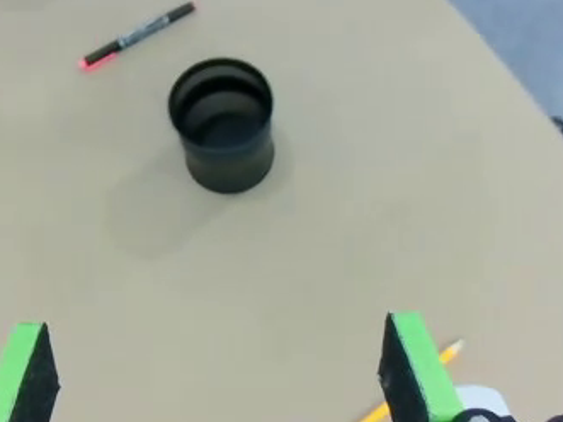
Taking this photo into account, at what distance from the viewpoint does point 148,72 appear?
0.591m

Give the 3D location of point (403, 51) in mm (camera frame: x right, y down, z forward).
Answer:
(125, -156, 598)

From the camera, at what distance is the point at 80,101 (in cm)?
58.1

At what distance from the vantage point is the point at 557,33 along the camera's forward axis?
1.717 metres

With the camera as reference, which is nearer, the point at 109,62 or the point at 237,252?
the point at 237,252

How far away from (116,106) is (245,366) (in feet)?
0.906

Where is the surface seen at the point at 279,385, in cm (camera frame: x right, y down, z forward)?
(0.1, 14.6, 50.4)

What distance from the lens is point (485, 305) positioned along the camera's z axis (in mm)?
523

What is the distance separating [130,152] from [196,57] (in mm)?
118

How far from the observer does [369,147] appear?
568mm

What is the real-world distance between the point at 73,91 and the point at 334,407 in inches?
15.30

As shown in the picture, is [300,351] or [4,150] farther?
[4,150]

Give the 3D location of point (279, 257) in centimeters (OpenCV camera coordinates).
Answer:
(-0.1, 4.1, 53.6)

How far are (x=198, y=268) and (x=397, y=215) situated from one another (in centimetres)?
18.2

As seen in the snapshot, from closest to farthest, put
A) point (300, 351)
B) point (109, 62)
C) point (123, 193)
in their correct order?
point (300, 351), point (123, 193), point (109, 62)

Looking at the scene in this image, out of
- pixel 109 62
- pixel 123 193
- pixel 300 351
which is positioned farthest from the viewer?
pixel 109 62

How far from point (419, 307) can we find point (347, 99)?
20.5 cm

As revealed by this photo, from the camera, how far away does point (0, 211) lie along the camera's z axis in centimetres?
54.6

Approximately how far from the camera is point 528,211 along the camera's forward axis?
0.549 m

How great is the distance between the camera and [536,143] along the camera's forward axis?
1.865ft

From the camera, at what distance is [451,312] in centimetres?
52.2

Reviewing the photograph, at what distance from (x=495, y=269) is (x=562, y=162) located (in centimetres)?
13.1

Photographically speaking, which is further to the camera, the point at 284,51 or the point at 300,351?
the point at 284,51
